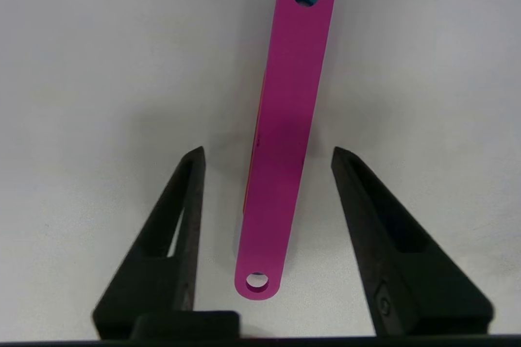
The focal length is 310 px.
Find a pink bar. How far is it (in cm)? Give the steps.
Location: (300, 24)
Endpoints: (253, 141), (305, 150)
Size in pixels = √((305 − 253)² + (150 − 141)²) = 53 px
Real size ≈ 1.9 cm
Depth = focal length × real size / size in pixels = 310 × 1.9 / 53 = 11.1 cm
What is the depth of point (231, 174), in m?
0.135
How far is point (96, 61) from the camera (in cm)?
12.5
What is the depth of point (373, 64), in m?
0.125
